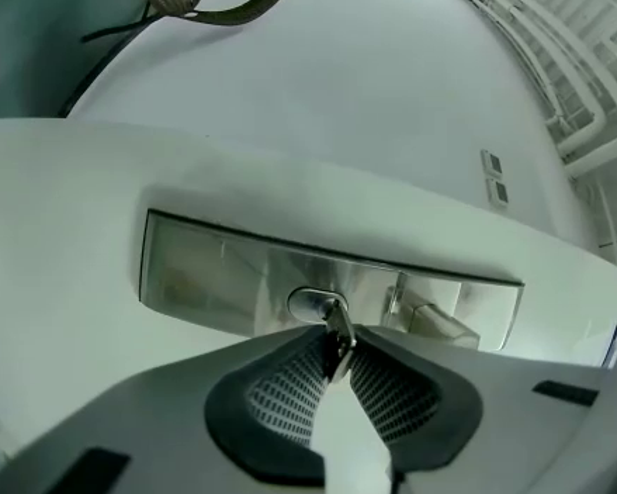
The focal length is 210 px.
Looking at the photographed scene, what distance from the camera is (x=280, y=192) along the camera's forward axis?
0.14m

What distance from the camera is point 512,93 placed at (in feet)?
2.25

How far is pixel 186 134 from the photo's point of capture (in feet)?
0.43

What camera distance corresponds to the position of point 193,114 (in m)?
0.45

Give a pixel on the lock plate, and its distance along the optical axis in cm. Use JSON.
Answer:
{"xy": [198, 272], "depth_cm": 13.5}

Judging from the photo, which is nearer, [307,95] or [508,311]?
[508,311]

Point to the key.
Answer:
[335,320]

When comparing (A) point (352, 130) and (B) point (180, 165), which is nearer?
(B) point (180, 165)

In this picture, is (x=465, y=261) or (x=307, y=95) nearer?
(x=465, y=261)

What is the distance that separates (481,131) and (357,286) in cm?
84.2

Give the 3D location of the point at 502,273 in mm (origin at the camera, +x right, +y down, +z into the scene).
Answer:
(176, 30, 150)

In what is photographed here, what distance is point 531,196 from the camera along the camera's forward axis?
52.5cm

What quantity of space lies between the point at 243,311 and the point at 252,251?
41 mm

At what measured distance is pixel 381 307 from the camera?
0.453 ft

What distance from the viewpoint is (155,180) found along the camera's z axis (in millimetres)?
132

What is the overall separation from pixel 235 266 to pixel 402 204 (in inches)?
4.80

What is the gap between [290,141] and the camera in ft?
1.53

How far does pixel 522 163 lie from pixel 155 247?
1.07 metres

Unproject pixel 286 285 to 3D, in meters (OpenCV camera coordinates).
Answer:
(-0.014, 0.024, 0.136)
